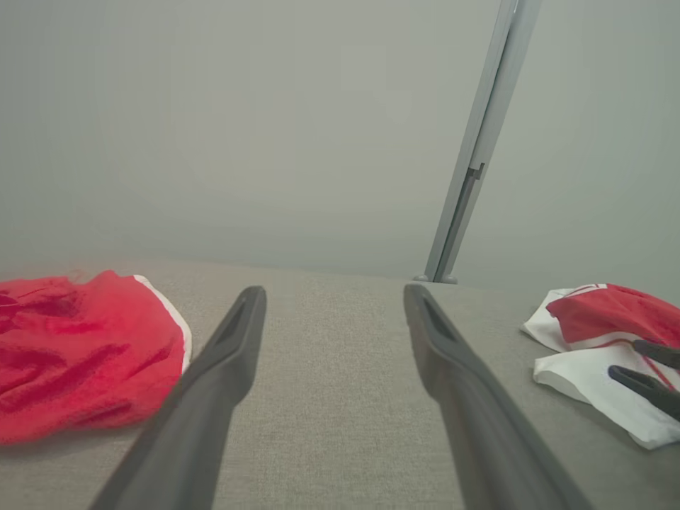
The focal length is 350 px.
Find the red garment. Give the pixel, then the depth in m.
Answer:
(30, 354), 0.190 m

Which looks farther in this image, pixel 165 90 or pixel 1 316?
pixel 165 90

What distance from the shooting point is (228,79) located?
1.920 ft

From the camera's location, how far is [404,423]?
24.1cm

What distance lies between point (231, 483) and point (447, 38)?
69.3cm

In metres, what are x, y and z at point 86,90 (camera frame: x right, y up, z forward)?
(-0.411, 0.267, 0.561)

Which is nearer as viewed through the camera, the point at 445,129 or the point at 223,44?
the point at 223,44

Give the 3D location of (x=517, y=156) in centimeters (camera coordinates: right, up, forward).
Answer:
(36.0, 20.1, 71.0)

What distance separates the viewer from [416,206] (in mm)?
723

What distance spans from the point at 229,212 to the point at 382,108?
1.135 feet

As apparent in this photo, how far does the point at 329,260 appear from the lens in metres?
0.749

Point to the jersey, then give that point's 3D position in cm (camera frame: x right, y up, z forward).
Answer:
[617, 319], at (24.8, -5.8, 30.1)

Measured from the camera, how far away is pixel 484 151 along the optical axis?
0.702 m

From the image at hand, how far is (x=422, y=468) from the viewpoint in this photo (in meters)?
0.212

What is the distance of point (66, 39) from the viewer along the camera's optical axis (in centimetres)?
52.8

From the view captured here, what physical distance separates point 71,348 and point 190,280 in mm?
193

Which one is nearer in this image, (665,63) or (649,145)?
(665,63)

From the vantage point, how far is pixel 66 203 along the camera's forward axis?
628 mm

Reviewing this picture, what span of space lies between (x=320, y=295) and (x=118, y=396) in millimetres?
229
